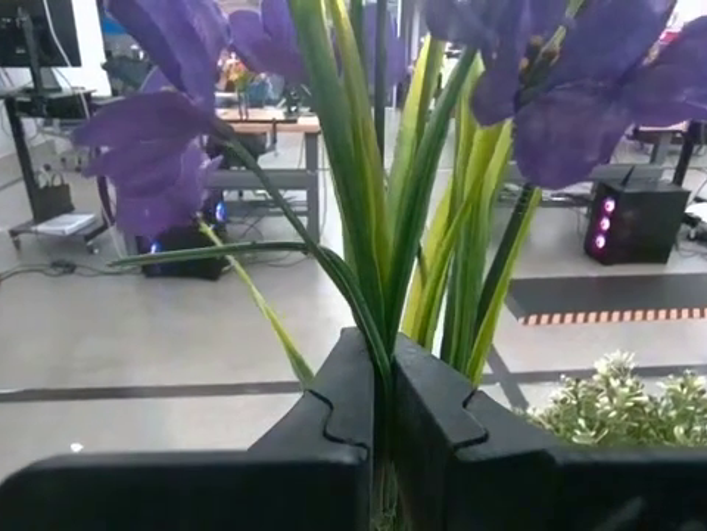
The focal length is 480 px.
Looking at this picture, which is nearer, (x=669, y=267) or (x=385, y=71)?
(x=385, y=71)

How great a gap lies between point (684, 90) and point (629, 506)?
0.293ft

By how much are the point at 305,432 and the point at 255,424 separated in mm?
1762

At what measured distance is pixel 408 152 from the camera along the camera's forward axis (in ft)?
0.33

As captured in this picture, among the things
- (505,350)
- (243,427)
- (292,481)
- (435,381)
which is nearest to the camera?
(292,481)

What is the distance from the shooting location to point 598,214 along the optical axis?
3.05 m

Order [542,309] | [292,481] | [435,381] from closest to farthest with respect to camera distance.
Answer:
[292,481]
[435,381]
[542,309]

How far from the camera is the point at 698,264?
9.981 ft

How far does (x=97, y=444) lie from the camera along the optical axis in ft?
5.21

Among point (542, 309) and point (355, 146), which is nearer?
point (355, 146)

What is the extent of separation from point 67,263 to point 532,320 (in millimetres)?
2696

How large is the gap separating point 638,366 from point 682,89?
2.36 meters

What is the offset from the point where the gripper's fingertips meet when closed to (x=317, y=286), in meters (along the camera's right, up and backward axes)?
(-0.210, -0.100, -2.535)

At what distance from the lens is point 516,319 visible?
2405 millimetres

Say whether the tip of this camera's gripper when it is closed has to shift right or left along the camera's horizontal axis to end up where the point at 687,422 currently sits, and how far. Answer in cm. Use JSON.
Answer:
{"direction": "right", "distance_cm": 17.4}

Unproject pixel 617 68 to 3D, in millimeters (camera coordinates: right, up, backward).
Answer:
(50, 37, -92)

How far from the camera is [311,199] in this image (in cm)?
289.7

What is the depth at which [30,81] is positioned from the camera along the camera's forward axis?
8.919 feet

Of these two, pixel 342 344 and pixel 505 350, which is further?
pixel 505 350

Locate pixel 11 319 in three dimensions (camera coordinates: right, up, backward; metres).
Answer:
(-1.703, -0.267, -2.292)

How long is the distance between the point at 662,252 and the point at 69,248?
3781 mm

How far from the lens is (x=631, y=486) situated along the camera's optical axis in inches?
1.41

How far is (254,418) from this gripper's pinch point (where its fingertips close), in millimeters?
1740

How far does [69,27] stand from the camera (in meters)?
2.65

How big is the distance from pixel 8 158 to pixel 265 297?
4415 mm

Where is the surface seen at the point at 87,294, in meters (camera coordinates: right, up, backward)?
(-1.438, -0.156, -2.517)

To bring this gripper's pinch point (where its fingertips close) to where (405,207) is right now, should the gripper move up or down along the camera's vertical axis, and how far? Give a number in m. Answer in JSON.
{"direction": "up", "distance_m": 0.031}
